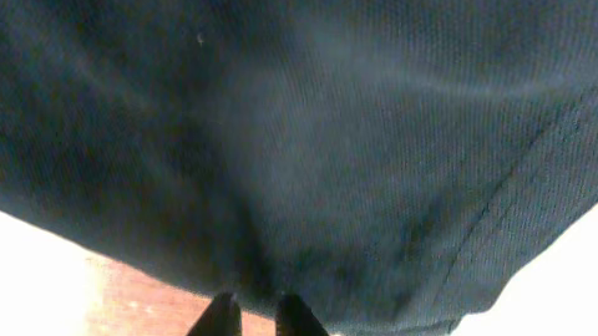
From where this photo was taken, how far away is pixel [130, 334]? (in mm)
Roughly 140 mm.
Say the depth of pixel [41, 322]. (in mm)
Roughly 138 mm.
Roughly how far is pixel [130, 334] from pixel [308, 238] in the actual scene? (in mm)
Roughly 82 mm.
